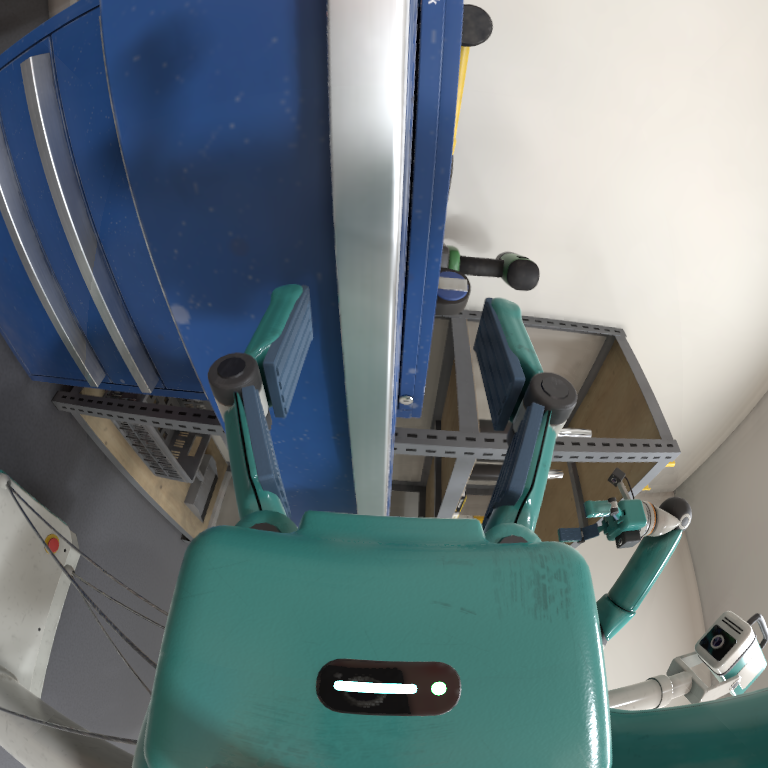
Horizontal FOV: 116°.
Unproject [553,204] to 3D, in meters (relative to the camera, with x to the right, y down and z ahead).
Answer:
(0.398, -0.421, 0.763)

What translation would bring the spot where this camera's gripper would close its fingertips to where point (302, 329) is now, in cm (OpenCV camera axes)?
(-3.2, -0.1, -0.5)

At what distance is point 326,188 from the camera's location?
151 millimetres

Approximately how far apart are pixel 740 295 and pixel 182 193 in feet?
4.680

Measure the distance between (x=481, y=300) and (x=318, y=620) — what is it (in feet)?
3.328

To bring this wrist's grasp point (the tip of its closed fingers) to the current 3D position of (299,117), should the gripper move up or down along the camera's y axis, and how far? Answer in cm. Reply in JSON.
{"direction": "up", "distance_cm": 9.1}

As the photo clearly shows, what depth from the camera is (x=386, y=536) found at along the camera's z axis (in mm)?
60

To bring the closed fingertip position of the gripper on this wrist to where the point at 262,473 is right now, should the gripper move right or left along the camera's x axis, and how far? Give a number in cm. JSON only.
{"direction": "left", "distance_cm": 3.0}

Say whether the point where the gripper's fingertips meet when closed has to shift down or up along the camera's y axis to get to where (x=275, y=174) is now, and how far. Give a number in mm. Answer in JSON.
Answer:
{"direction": "up", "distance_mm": 75}

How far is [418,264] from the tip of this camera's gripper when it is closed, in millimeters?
320

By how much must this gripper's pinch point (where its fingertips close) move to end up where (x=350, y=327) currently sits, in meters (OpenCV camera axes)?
(-0.019, -0.006, 0.030)

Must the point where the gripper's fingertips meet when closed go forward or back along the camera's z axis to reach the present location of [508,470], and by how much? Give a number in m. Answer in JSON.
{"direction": "back", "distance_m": 0.050}

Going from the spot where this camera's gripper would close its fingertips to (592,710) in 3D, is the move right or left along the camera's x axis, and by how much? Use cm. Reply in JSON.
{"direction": "right", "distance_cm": 2.6}

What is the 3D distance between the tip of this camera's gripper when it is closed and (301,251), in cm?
7.6

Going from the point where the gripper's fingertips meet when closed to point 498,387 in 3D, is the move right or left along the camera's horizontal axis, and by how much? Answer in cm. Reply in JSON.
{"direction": "right", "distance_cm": 3.2}

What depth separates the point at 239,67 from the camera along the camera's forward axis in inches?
4.31

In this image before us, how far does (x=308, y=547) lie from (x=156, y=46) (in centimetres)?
19.6

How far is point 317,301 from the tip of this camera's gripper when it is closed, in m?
0.078

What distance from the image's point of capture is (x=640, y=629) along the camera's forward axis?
1.232 meters

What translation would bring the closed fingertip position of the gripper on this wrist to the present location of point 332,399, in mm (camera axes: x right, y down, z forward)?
(-39, 29, 120)
